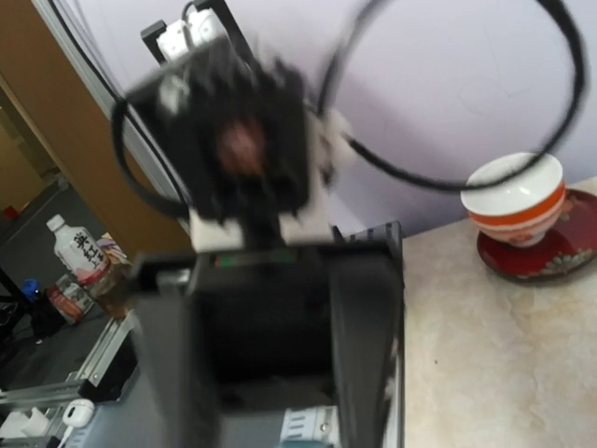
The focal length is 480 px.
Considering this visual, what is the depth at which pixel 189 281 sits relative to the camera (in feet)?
0.539

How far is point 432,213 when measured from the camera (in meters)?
0.697

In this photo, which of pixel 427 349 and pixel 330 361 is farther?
pixel 427 349

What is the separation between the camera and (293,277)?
0.158m

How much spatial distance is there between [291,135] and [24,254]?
16.755 feet

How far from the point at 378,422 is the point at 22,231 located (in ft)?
19.648

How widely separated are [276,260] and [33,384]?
3.024m

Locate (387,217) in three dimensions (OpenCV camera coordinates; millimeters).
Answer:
(142, -10, 715)

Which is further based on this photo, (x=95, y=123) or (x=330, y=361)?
(x=95, y=123)

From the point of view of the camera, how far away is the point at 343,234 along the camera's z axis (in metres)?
0.746

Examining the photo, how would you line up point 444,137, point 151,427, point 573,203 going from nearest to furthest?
point 573,203 → point 151,427 → point 444,137

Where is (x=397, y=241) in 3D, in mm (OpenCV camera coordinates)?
(147, 24, 665)

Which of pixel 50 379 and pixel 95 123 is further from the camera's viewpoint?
pixel 50 379

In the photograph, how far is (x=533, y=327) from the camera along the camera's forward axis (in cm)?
43.6

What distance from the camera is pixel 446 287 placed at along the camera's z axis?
544 mm

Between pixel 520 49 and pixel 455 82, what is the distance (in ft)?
0.302

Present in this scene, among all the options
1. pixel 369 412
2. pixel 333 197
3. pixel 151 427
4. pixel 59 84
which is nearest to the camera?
pixel 369 412

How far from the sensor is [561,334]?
0.412 meters

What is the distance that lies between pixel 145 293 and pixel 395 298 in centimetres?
8.8

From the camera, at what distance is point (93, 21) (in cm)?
60.9

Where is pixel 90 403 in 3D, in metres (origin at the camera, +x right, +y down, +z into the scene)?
(-0.309, 0.273, 0.666)

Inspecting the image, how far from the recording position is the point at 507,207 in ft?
1.748

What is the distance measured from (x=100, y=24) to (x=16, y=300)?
3095 millimetres
